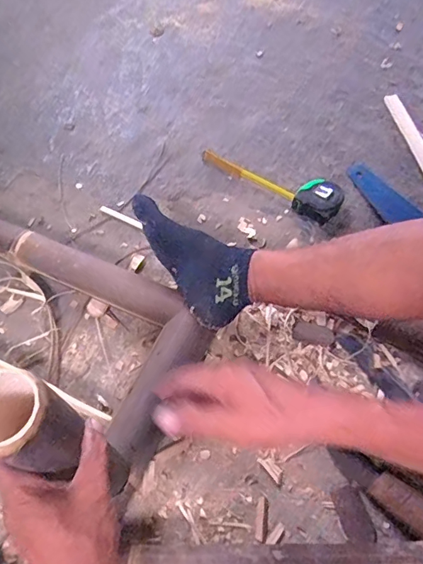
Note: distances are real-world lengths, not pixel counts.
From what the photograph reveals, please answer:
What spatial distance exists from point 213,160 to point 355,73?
1.469ft

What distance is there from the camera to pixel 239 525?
1.948 feet

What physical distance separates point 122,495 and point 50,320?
0.991 ft

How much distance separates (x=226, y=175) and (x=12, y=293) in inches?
17.82

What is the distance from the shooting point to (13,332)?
725 millimetres

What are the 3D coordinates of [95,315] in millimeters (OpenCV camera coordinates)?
(-189, 55, 740)

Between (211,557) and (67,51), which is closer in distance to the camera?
(211,557)

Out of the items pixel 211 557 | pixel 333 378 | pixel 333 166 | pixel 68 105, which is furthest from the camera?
pixel 68 105

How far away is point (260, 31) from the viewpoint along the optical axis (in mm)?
1128

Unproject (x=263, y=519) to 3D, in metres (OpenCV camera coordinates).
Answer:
(0.067, 0.306, 0.592)

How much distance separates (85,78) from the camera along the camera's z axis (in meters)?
1.05

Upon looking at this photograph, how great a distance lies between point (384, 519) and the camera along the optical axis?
593mm

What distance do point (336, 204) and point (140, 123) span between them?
0.45 metres

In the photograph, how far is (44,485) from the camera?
1.141 ft

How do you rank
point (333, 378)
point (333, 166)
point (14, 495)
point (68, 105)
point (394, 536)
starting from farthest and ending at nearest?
1. point (68, 105)
2. point (333, 166)
3. point (333, 378)
4. point (394, 536)
5. point (14, 495)

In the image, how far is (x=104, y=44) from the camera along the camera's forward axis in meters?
1.11

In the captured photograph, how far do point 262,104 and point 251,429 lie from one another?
83.5 cm

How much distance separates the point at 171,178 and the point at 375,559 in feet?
2.27

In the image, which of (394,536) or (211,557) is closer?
(211,557)

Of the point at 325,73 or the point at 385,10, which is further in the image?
the point at 385,10

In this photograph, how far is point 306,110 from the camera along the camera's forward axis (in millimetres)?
1010

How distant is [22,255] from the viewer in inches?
28.79

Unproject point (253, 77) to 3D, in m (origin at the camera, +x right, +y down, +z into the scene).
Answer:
(0.097, -0.472, 1.055)
